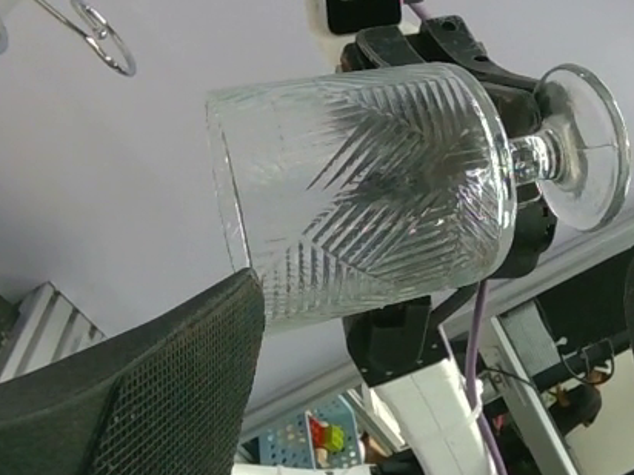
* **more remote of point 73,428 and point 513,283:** Point 513,283
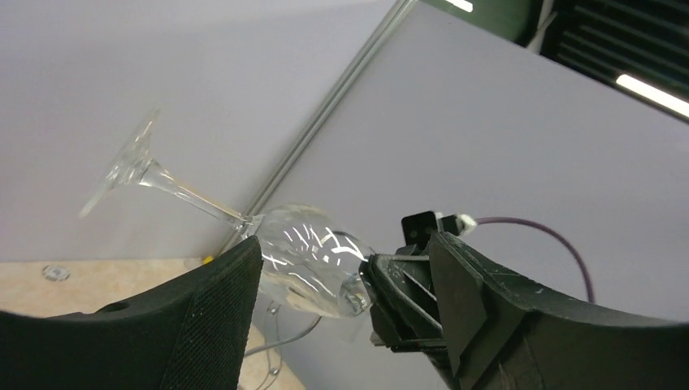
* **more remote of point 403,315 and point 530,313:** Point 403,315
